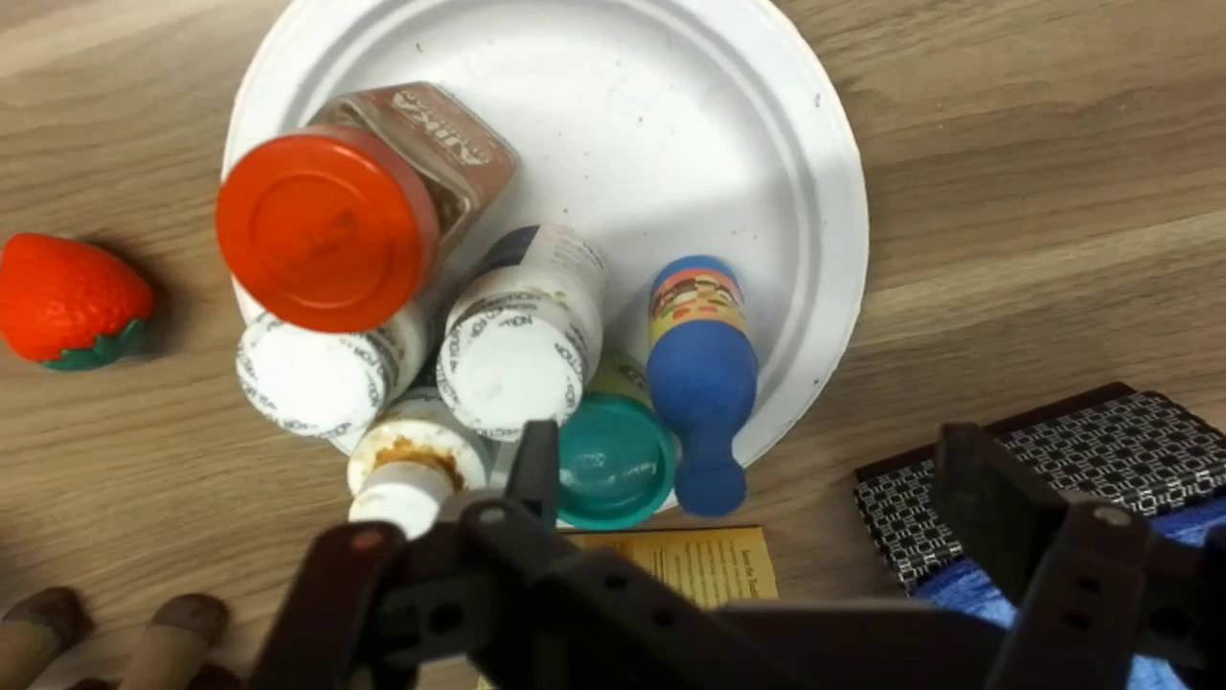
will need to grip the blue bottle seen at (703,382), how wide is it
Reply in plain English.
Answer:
The width across the blue bottle seen at (703,382) works out to 3.0 centimeters.
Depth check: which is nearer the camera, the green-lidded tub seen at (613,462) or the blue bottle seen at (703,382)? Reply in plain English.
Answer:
Of the blue bottle seen at (703,382) and the green-lidded tub seen at (613,462), the one nearer the lens is the blue bottle.
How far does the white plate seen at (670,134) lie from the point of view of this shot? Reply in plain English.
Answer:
Looking through the camera, the white plate seen at (670,134) is about 23.8 centimeters away.
